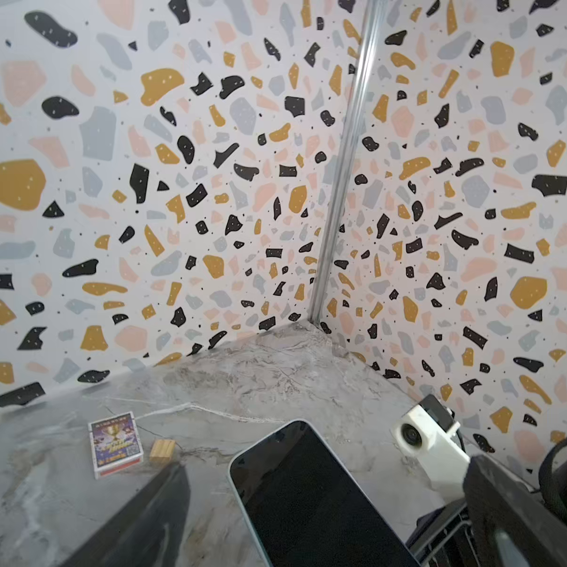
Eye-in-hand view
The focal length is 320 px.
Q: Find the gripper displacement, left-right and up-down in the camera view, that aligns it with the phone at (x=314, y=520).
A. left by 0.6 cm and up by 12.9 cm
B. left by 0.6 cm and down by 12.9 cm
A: B
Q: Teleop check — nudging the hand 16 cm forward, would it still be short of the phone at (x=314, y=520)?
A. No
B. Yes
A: A
